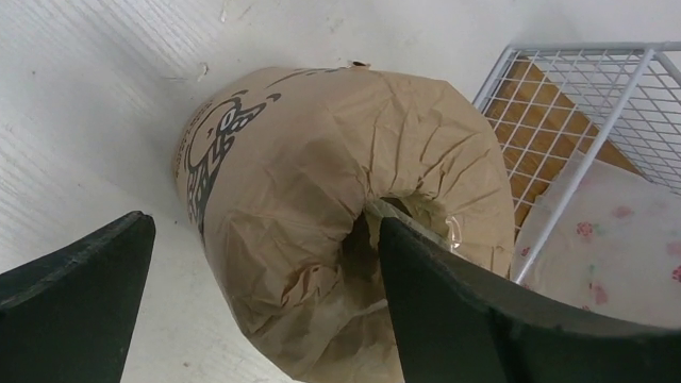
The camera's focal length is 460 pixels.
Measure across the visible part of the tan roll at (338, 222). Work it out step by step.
Physical span ≈ 9.7 cm
Edge pixels: (216, 278), (501, 150)
Apparent span = √((501 - 216)² + (278 - 150)²) = 312 px
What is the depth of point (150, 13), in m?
0.204
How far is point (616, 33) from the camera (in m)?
0.306
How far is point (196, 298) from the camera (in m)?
0.246
